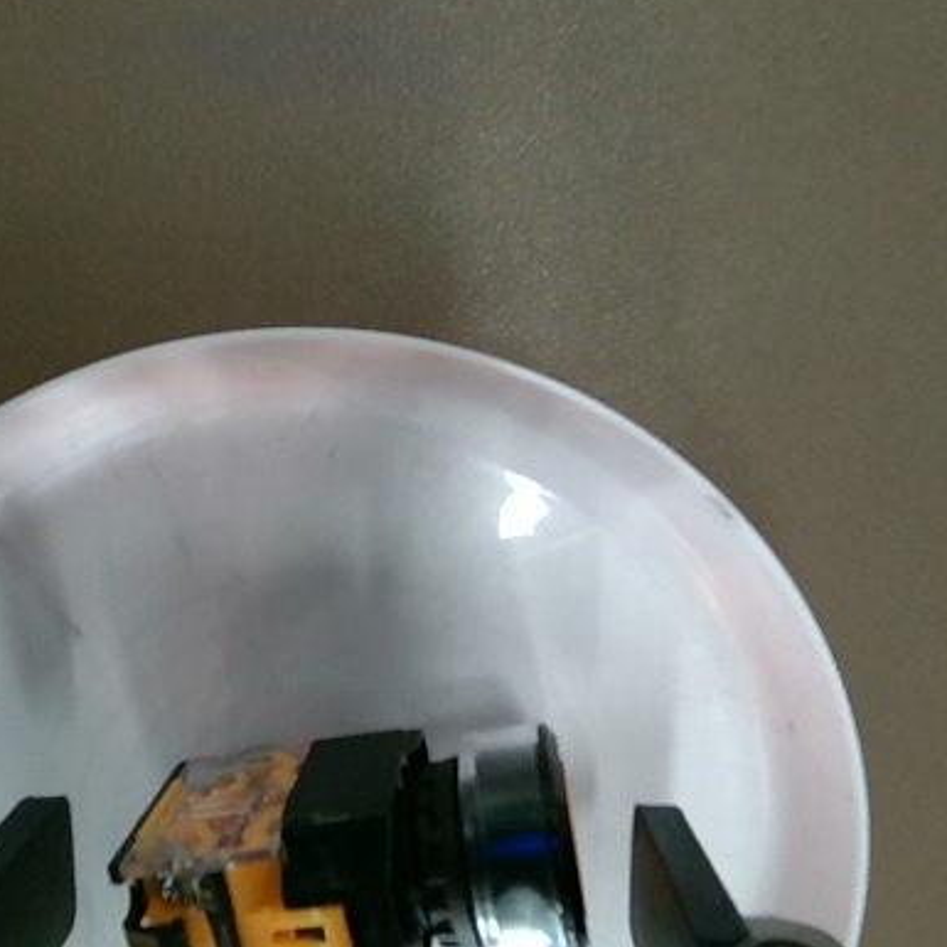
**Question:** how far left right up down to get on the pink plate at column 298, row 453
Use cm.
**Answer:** Left by 1.0 cm, up by 6.5 cm.

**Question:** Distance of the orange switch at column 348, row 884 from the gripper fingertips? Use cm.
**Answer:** 3.2 cm.

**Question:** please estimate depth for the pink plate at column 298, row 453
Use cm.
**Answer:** 15.8 cm.

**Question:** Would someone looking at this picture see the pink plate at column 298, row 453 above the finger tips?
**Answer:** Yes.

